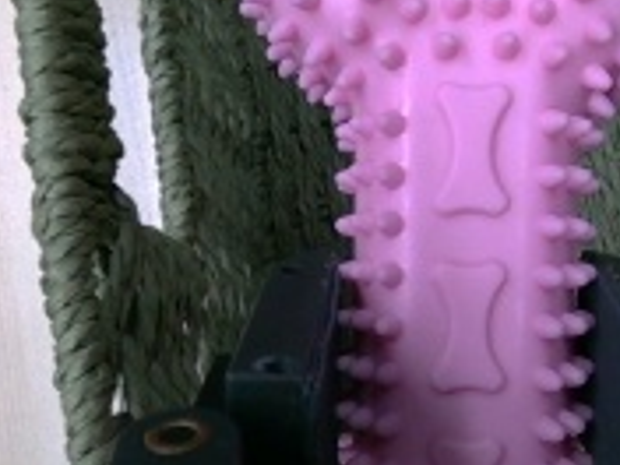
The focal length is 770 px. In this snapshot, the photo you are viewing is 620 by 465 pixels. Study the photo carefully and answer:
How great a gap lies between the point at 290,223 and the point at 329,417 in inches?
5.69

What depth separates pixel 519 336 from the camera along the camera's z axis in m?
0.074

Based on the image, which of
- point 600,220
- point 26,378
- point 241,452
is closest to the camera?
point 241,452

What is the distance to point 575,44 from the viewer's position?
0.242 feet

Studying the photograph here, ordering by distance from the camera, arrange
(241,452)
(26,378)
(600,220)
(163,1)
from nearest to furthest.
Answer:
(241,452) < (163,1) < (600,220) < (26,378)

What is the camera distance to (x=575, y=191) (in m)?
0.076

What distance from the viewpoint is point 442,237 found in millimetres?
76

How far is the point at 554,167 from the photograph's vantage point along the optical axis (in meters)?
0.073

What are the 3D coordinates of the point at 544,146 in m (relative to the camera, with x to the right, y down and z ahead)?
(0.023, -0.009, 0.074)

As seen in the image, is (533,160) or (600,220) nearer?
(533,160)

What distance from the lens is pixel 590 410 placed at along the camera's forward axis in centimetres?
8.0

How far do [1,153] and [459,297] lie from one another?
0.205m

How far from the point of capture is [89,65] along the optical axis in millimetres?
114

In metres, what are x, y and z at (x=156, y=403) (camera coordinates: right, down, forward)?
(-0.023, 0.026, 0.117)

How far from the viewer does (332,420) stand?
3.02 inches

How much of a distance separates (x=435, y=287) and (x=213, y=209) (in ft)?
0.324

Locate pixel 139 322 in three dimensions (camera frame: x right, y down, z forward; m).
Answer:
(-0.025, 0.014, 0.119)

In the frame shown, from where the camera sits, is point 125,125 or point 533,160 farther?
point 125,125

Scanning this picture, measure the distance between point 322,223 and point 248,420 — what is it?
0.150 metres

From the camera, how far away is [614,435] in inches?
2.96

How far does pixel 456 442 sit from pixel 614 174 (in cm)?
14.7

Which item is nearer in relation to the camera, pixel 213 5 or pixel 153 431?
pixel 153 431

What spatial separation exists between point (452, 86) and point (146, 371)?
0.228 ft
